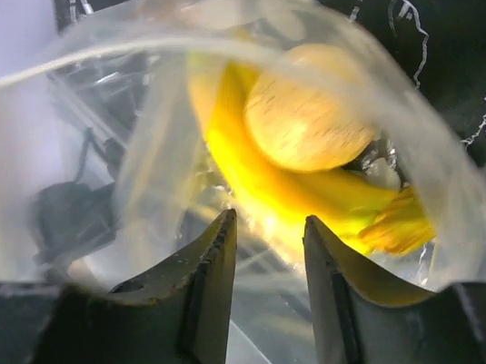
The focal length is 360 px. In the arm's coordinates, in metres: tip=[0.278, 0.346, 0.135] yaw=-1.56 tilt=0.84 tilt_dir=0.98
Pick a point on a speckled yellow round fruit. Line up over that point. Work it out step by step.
Speckled yellow round fruit: pixel (302, 126)
Where the gripper would land: (388, 148)
Gap right in the image ~ -0.031 m
Gap up in the image ~ 0.019 m
Image right, in the arm's axes = (cos(yaw), sin(yaw)) = (cos(-1.56), sin(-1.56)) = (0.011, -1.000)
Image up, in the arm's axes = (-sin(yaw), cos(yaw)) = (1.000, 0.011)
Move = gap right * image right + gap up * image up = -0.031 * (0.011, -1.000) + 0.019 * (1.000, 0.011) = (0.019, 0.031) m
Target = tip + move = (0.278, 0.346) + (0.019, 0.031) = (0.297, 0.377) m
Distance to move = sqrt(0.019**2 + 0.031**2) = 0.036 m
Already lined up (within 0.02 m)? 0.036 >= 0.02, so no
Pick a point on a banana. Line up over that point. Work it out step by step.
Banana: pixel (371, 217)
Where the gripper would land: (388, 148)
Gap right in the image ~ 0.005 m, ignoring height (the point only appears left of the landing spot because of the viewpoint)
Gap up in the image ~ -0.038 m
Image right, in the arm's axes = (cos(yaw), sin(yaw)) = (cos(-1.56), sin(-1.56)) = (0.011, -1.000)
Image up, in the arm's axes = (-sin(yaw), cos(yaw)) = (1.000, 0.011)
Move = gap right * image right + gap up * image up = 0.005 * (0.011, -1.000) + (-0.038) * (1.000, 0.011) = (-0.038, -0.005) m
Target = tip + move = (0.278, 0.346) + (-0.038, -0.005) = (0.240, 0.341) m
Distance to move = sqrt((-0.038)**2 + (-0.005)**2) = 0.038 m
Already lined up (within 0.02 m)? 0.038 >= 0.02, so no
